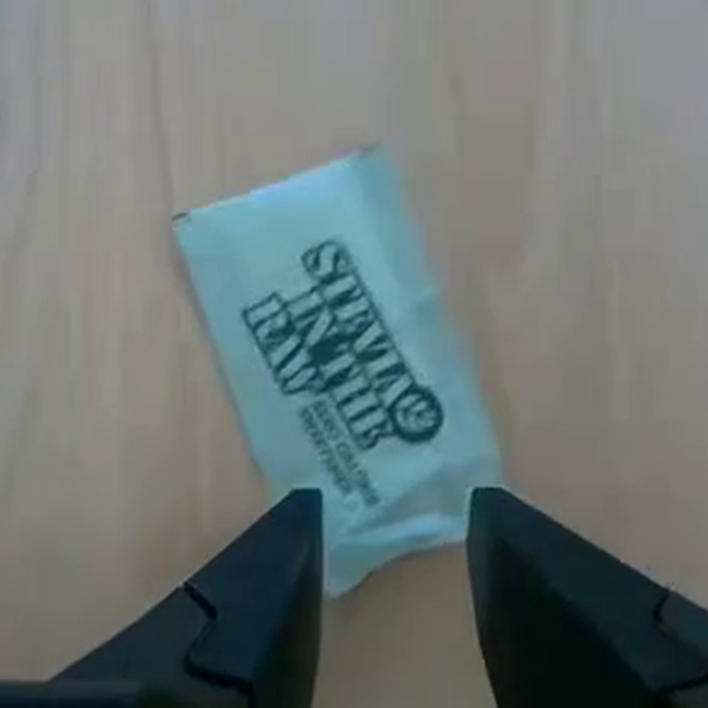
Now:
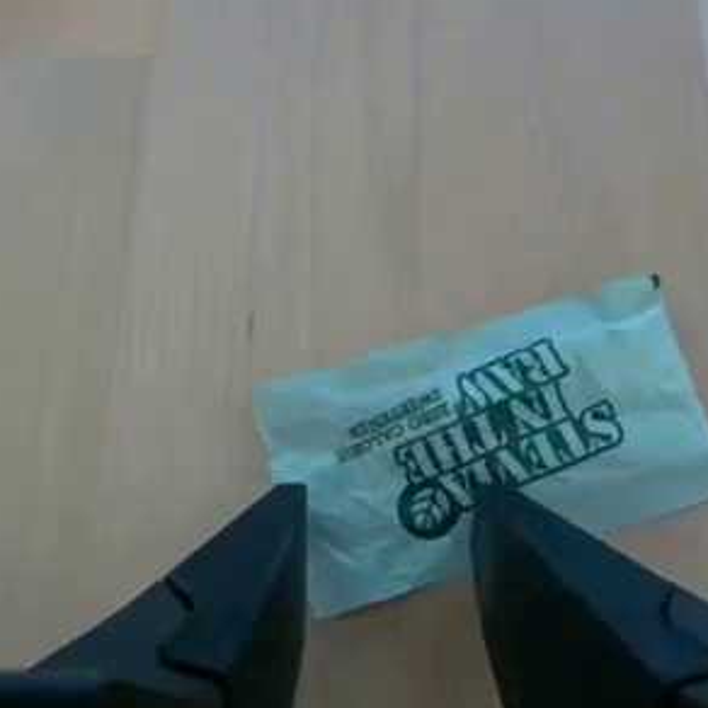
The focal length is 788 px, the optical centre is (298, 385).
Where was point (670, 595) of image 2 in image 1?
on the gripper
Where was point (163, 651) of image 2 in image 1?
on the gripper
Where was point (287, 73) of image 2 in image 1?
out of view
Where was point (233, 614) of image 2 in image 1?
on the gripper
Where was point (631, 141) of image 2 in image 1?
out of view
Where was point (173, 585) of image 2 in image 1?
on the gripper
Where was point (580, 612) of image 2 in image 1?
on the gripper
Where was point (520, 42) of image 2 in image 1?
out of view
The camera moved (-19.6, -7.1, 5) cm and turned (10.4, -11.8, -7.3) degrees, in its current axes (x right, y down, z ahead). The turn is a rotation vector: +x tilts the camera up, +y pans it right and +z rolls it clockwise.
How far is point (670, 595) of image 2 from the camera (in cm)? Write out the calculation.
Same point in image 1: it moves with the camera, so can't triangulate
Depth ≈ 7.2 cm
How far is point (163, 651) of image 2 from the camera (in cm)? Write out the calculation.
Same point in image 1: it moves with the camera, so can't triangulate
Depth ≈ 6.2 cm
